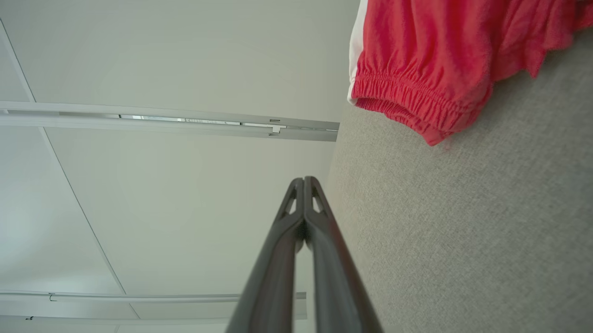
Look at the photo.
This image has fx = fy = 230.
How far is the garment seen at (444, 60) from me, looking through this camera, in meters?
approx. 0.119 meters
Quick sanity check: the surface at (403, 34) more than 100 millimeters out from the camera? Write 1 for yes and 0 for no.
1
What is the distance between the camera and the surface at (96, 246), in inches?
approx. 39.8 inches
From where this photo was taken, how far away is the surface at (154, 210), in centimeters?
approx. 92.6 centimeters
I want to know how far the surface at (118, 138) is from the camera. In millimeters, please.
approx. 766 millimeters
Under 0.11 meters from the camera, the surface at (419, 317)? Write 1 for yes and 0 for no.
0
